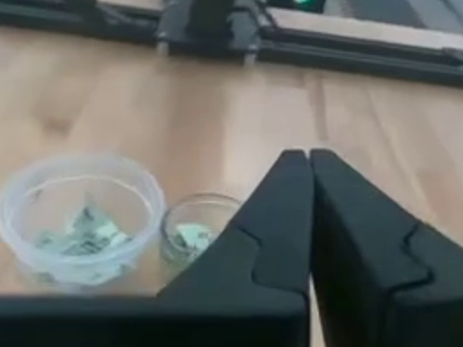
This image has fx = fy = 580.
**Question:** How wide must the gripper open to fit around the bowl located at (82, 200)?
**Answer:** 10 cm

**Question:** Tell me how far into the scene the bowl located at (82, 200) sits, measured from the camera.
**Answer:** 42 cm

